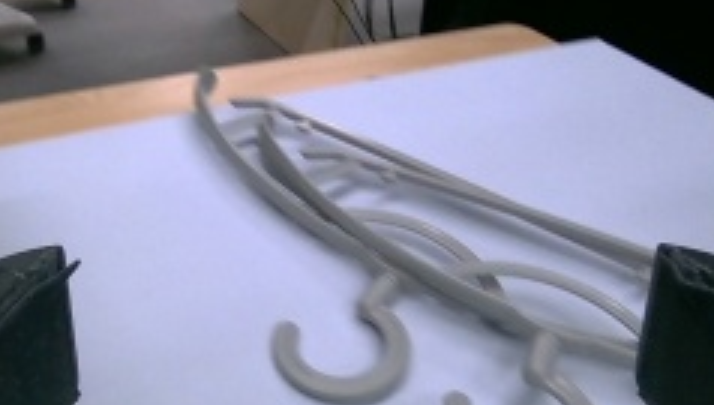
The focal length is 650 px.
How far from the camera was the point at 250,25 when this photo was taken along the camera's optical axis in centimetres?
209.5

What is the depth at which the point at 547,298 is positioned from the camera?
1.203ft

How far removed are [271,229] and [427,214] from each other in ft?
0.328

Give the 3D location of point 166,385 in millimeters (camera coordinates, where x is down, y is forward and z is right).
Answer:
(81, 278, -85)

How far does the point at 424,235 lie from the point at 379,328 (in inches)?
3.14

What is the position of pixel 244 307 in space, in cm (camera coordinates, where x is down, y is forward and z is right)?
(5.3, 32.3, -5.7)

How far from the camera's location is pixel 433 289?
336 mm

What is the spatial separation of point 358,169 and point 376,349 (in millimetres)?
151

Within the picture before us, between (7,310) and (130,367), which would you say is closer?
(7,310)

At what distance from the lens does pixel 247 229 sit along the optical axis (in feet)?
1.219

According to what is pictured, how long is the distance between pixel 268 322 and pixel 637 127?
1.220 feet

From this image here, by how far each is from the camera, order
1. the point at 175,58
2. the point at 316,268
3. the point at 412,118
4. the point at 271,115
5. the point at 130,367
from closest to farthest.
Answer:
the point at 130,367
the point at 316,268
the point at 271,115
the point at 412,118
the point at 175,58

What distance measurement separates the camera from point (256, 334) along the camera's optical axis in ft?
1.016

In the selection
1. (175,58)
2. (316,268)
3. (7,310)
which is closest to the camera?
(7,310)

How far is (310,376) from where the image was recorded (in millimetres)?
291

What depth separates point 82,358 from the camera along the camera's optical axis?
0.281 m

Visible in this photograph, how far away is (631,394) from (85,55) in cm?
177.7

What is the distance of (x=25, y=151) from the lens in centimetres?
39.8

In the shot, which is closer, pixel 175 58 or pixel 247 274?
pixel 247 274

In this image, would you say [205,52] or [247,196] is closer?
[247,196]

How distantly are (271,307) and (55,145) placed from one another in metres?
0.197

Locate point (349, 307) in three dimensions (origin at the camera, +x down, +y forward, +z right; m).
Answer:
(0.054, 0.335, -0.005)

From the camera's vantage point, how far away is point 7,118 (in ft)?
1.419
